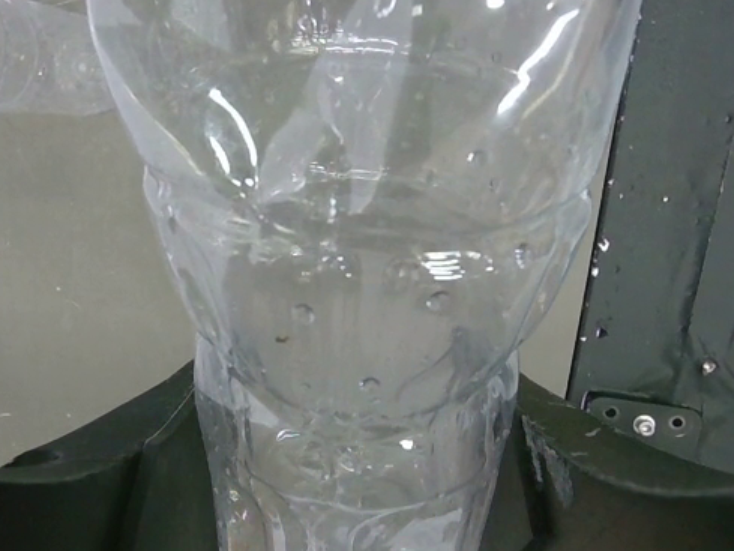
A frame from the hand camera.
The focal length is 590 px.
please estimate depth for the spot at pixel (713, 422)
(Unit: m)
0.374 m.

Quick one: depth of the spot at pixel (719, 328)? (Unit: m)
0.361 m.

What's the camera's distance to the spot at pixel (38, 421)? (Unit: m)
0.468 m.

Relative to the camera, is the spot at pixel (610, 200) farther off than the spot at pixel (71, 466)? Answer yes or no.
Yes.

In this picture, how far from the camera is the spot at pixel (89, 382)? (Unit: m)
0.451 m.

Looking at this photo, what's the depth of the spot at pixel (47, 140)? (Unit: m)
0.413 m.

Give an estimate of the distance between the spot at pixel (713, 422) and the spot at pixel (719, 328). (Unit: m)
0.062 m.

